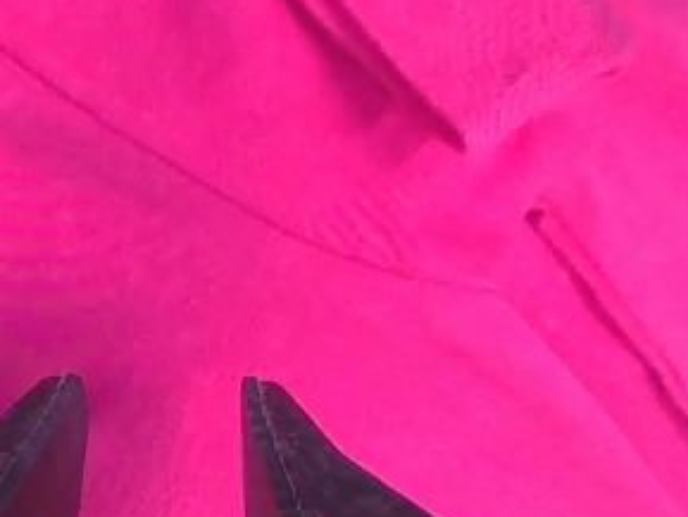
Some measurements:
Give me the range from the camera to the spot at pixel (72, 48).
Close to 16cm.
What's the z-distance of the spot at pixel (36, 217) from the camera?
17cm, roughly.
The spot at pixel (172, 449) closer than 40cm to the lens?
yes
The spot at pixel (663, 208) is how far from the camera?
I'd estimate 21cm.
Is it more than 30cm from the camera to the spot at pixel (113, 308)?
no
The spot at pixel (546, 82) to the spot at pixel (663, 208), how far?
Just about 6cm.
